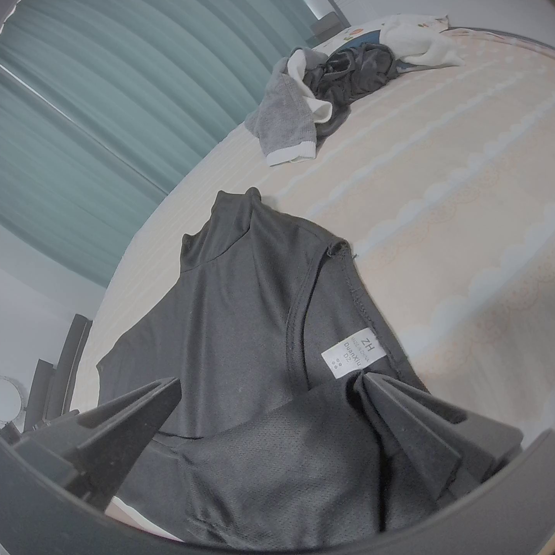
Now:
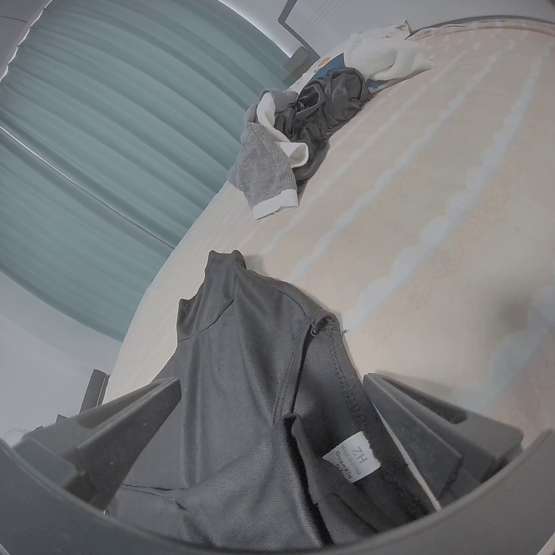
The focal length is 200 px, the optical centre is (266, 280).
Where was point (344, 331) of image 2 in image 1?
[355, 256]
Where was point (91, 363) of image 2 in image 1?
[73, 308]
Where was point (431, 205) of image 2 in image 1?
[436, 173]
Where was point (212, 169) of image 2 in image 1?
[218, 118]
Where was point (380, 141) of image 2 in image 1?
[400, 115]
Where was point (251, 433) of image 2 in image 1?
[262, 342]
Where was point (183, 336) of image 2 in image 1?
[186, 267]
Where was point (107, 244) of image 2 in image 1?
[98, 185]
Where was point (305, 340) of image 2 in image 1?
[320, 260]
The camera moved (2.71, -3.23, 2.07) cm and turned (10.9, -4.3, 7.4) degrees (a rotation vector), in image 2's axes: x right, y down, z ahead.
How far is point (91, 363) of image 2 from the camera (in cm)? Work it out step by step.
Same point in image 1: (73, 308)
Lens distortion: too large to triangulate
Depth ≈ 170.7 cm
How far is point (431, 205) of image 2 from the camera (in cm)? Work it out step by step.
Same point in image 1: (436, 173)
Lens distortion: too large to triangulate
Depth ≈ 10.9 cm
